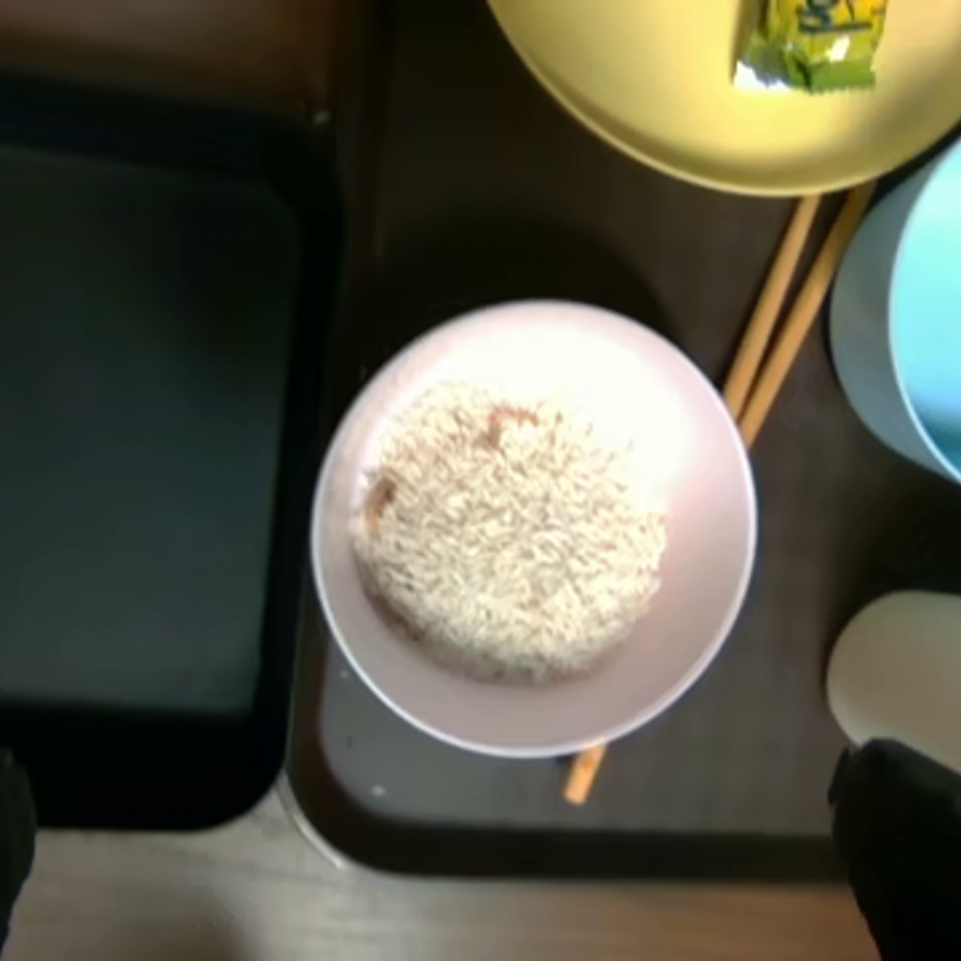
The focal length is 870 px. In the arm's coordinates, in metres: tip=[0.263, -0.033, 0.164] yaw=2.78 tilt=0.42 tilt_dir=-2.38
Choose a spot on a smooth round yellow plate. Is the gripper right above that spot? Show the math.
Smooth round yellow plate: pixel (631, 57)
Spot straight below the gripper: (324, 563)
Gap right in the picture ≈ 0.092 m
Gap up in the picture ≈ 0.148 m
Picture right, in the arm's axes = (cos(yaw), sin(yaw)) = (cos(2.78), sin(2.78)) = (-0.935, 0.354)
Picture up, in the arm's axes = (-sin(yaw), cos(yaw)) = (-0.354, -0.935)
Move = gap right × picture right + gap up × picture up = 0.092 × (-0.935, 0.354) + 0.148 × (-0.354, -0.935) = (-0.138, -0.106) m
New position = tip + move = (0.263, -0.033) + (-0.138, -0.106) = (0.125, -0.139) m
Distance to move = √((-0.138)² + (-0.106)²) = 0.174 m
Lined up (within 0.02 m)? 0.174 ≥ 0.02, so no
